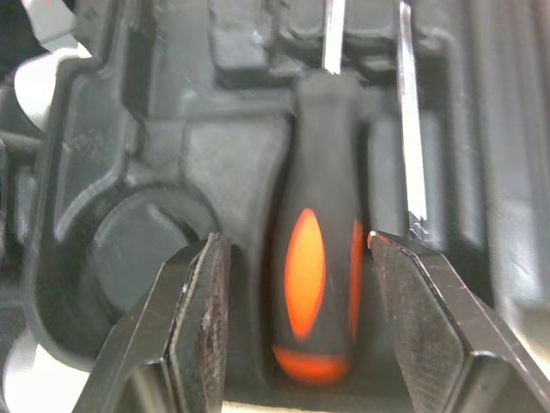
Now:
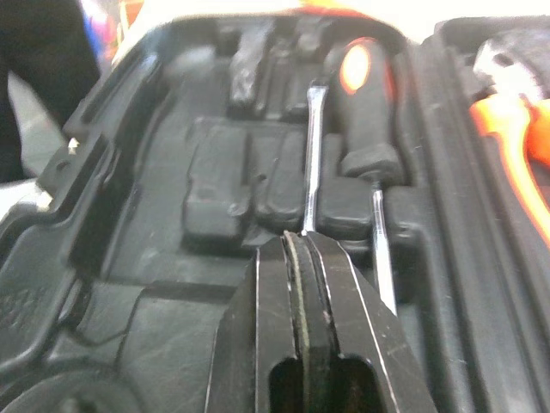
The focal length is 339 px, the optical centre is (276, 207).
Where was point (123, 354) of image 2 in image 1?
[183, 168]
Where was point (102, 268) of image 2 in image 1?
[149, 111]
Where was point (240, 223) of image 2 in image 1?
[265, 52]
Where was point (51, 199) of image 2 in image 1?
[87, 50]
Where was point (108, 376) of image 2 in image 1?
[175, 186]
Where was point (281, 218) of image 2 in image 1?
[304, 39]
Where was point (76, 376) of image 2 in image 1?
[150, 188]
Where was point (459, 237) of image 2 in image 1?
[484, 37]
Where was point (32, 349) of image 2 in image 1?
[112, 171]
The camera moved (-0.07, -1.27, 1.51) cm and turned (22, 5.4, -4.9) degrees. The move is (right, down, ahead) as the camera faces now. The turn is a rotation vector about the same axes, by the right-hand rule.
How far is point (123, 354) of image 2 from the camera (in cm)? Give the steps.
Same point in image 1: (183, 168)
Lens distortion: small
Without the rotation = (183, 168) rotated by (-22, -5.4, 4.9) degrees = (142, 291)
Disparity in y = 291 - 354 = -63 px
Pixels from centre = 291 - 207 = 84 px
Depth = (focal length * move down - pixels from centre * move ahead) / disparity = (339 * (-1.27) - 84 * 1.51) / (-63) = (-430.53 - 126.84) / (-63) = -557.37 / (-63) = 8.8 cm
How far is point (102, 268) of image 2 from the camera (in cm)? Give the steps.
Same point in image 1: (149, 111)
Lens distortion: small
Without the rotation = (149, 111) rotated by (-22, -5.4, 4.9) degrees = (120, 231)
Disparity in y = 231 - 268 = -37 px
Pixels from centre = 231 - 207 = 24 px
Depth = (focal length * move down - pixels from centre * move ahead) / disparity = (339 * (-1.27) - 24 * 1.51) / (-37) = (-430.53 - 36.24) / (-37) = -466.77 / (-37) = 12.6 cm
